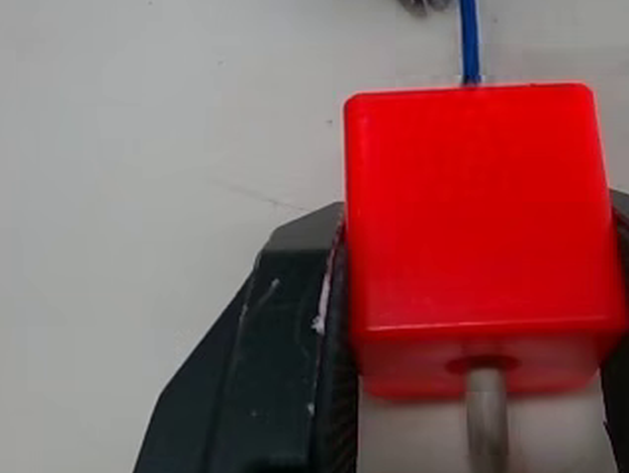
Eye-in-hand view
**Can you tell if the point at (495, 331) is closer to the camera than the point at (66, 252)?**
yes

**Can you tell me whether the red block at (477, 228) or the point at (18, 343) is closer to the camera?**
the red block at (477, 228)

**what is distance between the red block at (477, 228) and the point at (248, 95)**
approximately 5.3 cm

